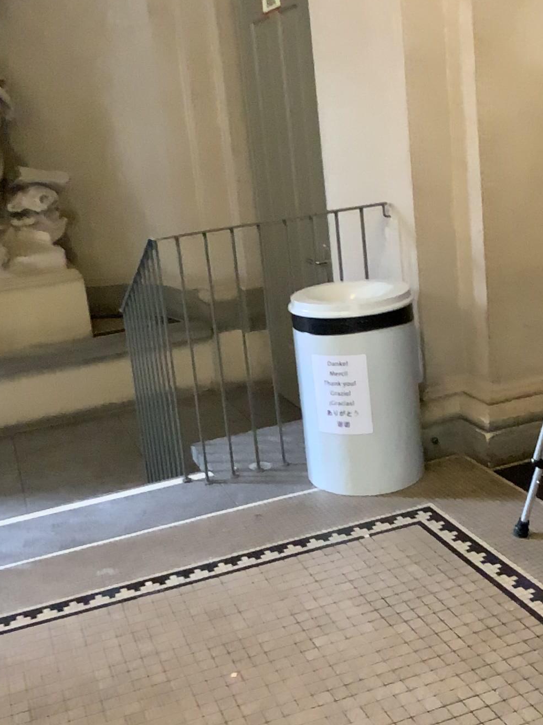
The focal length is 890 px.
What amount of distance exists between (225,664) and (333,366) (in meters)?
1.11

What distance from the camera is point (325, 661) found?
7.67 ft

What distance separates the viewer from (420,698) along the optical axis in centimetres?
216

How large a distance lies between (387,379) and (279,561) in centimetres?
76

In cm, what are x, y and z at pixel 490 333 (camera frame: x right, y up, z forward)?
(83, 11, 339)

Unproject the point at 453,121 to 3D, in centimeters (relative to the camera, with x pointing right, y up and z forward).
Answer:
(67, 89, 326)

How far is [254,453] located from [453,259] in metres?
1.13

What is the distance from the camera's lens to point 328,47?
363cm

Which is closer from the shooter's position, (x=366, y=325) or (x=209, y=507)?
(x=366, y=325)

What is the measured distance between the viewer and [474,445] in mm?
3419

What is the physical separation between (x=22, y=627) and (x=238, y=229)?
164 cm

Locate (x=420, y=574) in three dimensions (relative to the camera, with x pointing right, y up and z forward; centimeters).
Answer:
(44, -63, 271)

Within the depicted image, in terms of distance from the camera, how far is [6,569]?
2.99 m

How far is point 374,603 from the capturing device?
2.58m

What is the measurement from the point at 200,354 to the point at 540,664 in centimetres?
171

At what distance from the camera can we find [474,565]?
2711 mm

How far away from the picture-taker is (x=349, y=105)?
11.8 feet

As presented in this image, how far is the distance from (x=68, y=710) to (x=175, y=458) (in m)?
1.49

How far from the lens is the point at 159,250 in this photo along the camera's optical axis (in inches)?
132
